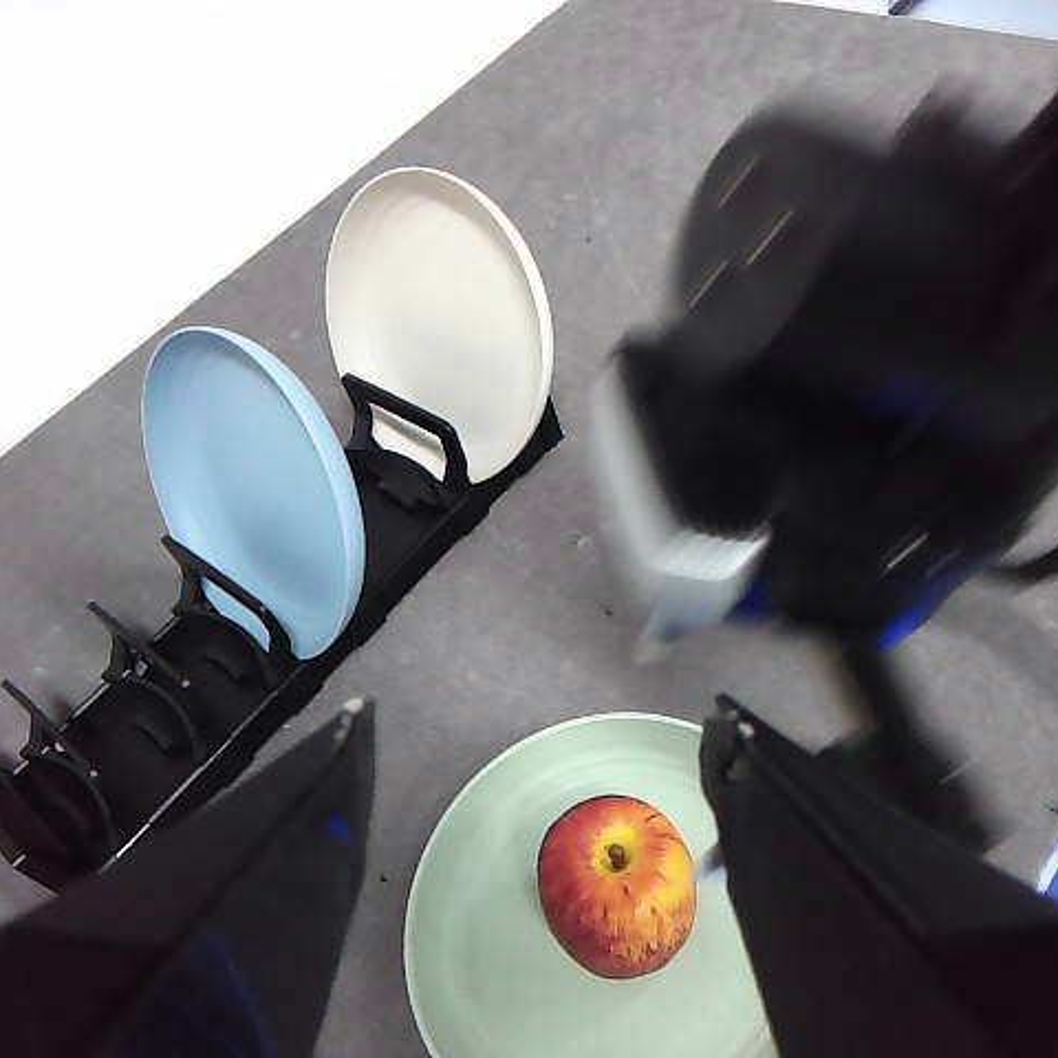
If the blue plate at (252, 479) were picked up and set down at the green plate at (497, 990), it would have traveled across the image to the right.
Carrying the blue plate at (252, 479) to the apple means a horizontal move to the right in the frame.
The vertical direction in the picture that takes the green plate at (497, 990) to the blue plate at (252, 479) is up.
